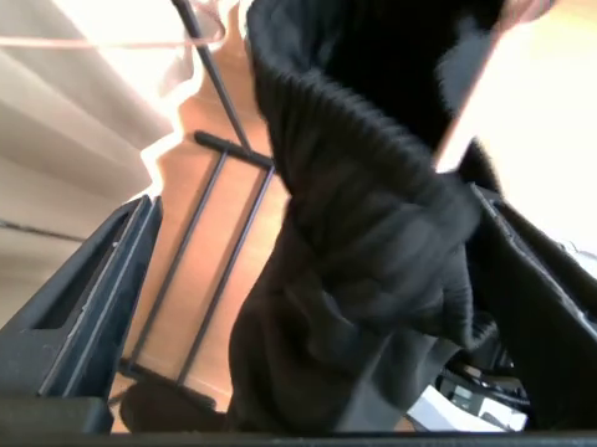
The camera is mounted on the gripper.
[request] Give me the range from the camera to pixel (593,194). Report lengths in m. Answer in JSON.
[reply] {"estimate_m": 1.29}
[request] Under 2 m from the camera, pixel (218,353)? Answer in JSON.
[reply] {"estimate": true}
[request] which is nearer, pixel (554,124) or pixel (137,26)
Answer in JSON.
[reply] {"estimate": "pixel (137,26)"}
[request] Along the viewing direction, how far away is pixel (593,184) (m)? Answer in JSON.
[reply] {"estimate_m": 1.30}
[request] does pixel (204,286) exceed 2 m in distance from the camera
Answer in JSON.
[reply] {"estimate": false}
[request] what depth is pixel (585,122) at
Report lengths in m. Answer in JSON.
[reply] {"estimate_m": 1.33}
